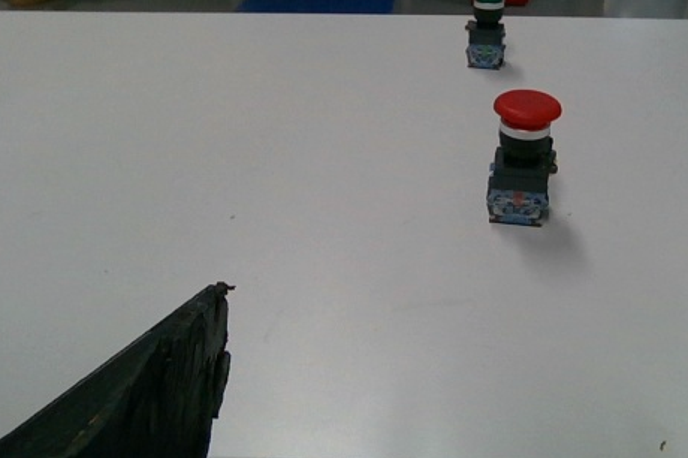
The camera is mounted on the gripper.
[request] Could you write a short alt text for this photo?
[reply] Two push-button switches stand on a white table, with a dark gripper finger in the lower left.
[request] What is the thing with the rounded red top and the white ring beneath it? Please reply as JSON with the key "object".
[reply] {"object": "mushroom-head push button"}
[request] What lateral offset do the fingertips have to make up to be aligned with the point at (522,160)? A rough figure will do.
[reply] Right: 0.05 m.
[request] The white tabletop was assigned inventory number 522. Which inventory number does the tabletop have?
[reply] The tabletop's inventory number is 522.
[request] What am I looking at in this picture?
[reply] It is a view over a smooth white tabletop with a couple of dark-bodied switch units on the right and a rough, dark, pointed gripper finger reaching in from the lower left.
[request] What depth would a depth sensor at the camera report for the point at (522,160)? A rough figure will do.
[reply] Roughly 0.34 m.
